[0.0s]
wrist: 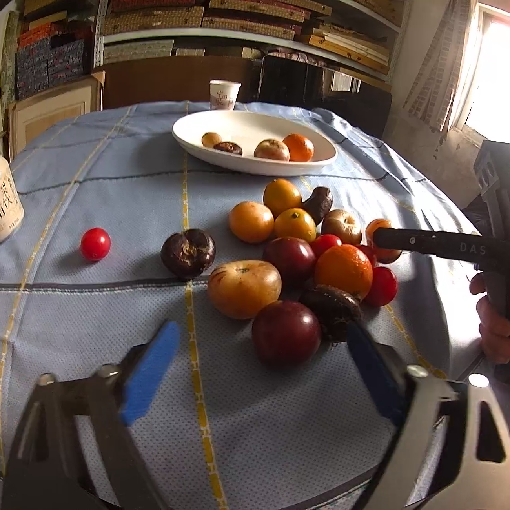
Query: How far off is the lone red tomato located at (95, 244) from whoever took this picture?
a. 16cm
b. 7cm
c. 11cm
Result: a. 16cm
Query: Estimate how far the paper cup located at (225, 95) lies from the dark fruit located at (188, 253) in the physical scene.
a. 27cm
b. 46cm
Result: b. 46cm
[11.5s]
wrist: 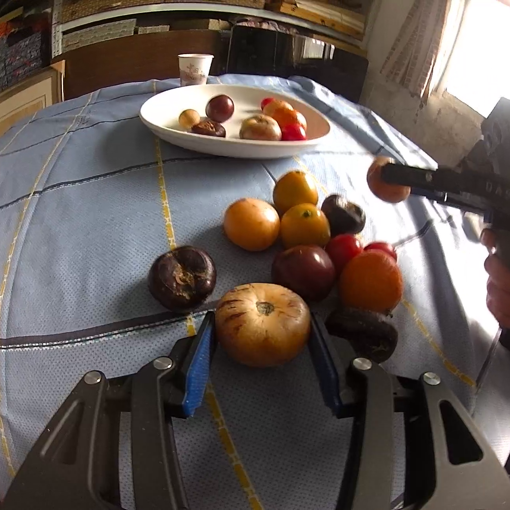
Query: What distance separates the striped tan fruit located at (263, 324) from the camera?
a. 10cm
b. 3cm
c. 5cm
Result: a. 10cm
